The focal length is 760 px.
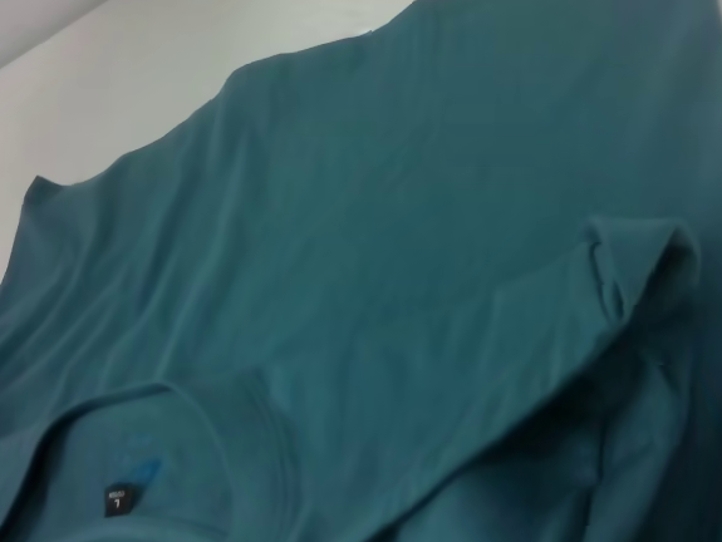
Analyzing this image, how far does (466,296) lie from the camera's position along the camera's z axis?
31.7cm

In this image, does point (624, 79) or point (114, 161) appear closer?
point (624, 79)

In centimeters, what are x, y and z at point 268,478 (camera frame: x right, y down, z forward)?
(-3.8, 8.5, 31.4)

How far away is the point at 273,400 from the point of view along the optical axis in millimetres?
342

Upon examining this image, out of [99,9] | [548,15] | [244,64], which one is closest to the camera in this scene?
[548,15]

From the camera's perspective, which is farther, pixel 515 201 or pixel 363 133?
pixel 363 133

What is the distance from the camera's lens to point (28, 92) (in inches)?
35.49

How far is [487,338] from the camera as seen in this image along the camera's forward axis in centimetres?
29.5

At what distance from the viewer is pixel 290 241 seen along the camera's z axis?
1.362 ft

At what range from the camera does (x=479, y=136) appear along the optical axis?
0.381 metres

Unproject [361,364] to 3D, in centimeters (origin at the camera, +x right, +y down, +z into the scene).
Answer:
(0.0, 4.0, 32.6)

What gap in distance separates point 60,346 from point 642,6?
385 mm

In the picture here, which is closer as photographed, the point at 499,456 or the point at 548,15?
the point at 499,456

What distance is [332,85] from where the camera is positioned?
1.636 feet

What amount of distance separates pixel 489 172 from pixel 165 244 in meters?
0.228

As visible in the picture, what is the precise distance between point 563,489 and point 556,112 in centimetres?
18.9

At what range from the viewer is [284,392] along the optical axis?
1.123ft

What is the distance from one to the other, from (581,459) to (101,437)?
0.846ft

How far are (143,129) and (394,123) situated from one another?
0.944 ft

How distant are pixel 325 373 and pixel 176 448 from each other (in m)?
0.084

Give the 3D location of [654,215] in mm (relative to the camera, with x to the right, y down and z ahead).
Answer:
(112, -21, 290)

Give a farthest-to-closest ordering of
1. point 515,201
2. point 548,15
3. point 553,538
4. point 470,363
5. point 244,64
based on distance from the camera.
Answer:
1. point 244,64
2. point 548,15
3. point 515,201
4. point 470,363
5. point 553,538

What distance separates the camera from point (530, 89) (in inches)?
14.98
